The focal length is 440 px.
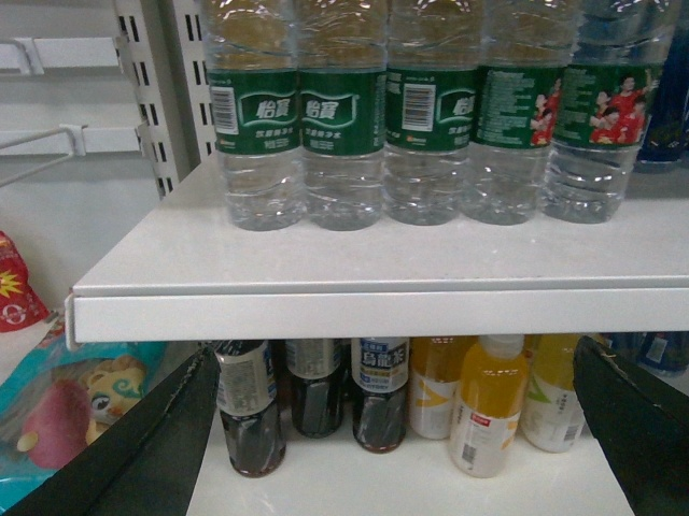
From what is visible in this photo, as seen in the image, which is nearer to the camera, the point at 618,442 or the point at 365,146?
the point at 618,442

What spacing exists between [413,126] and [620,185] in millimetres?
171

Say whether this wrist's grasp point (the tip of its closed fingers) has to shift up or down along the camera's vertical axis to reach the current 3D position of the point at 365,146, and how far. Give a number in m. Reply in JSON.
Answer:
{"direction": "up", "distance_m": 0.109}

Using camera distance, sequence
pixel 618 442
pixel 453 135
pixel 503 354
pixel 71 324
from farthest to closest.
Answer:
1. pixel 503 354
2. pixel 453 135
3. pixel 71 324
4. pixel 618 442

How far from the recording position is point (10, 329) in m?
0.627

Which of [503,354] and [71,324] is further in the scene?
[503,354]

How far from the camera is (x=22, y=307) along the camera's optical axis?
623 millimetres

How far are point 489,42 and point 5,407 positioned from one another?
59.3 centimetres

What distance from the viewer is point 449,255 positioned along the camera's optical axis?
0.996 ft

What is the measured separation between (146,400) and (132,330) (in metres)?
0.219

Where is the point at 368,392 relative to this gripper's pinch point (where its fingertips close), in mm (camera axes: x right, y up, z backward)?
(8, -111, -358)

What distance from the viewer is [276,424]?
46.1 centimetres

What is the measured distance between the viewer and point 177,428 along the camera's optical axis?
0.078 meters

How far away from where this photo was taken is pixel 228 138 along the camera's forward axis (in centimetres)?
30.4

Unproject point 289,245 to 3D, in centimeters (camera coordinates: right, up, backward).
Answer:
(-4.7, 1.7, -31.9)

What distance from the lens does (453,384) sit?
465 millimetres

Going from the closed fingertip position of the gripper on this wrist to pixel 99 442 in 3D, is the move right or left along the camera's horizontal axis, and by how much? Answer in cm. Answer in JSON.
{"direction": "left", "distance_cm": 5.0}

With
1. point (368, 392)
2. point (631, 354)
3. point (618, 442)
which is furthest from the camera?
point (631, 354)

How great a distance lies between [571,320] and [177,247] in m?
0.279

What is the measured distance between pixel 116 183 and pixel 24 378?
27.2 cm

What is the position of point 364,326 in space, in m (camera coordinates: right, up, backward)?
(0.007, -0.037, -0.274)

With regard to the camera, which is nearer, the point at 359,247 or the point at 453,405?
the point at 359,247

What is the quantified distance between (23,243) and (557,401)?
74.0 cm

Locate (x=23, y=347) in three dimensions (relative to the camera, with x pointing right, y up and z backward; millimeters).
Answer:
(-459, -111, -595)

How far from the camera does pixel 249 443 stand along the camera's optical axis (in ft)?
1.480

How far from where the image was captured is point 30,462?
392 millimetres

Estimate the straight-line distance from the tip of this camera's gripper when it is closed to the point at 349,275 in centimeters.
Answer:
18.0
